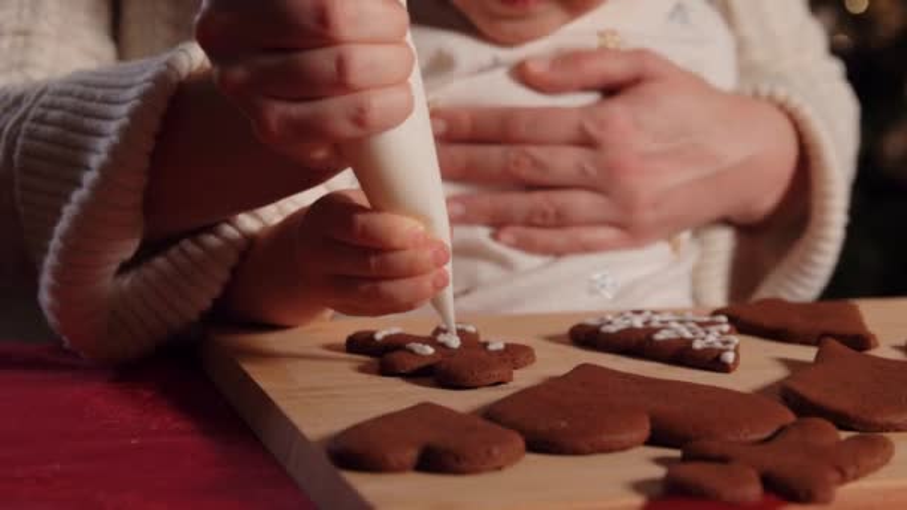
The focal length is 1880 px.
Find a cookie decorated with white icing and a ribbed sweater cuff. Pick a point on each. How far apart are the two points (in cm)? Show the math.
Cookie decorated with white icing: pixel (443, 355), depth ≈ 74.5 cm
Ribbed sweater cuff: pixel (106, 212), depth ≈ 81.4 cm
Offset in the image plane ≈ 15.8 cm
Depth offset = 81.4 − 74.5 = 6.9 cm
Distance = √(offset in the image plane² + depth offset²) = √(15.8² + 6.9²) = 17.2 cm
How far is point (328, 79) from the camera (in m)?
0.691
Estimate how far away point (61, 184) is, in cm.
85.0
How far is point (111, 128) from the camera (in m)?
0.813
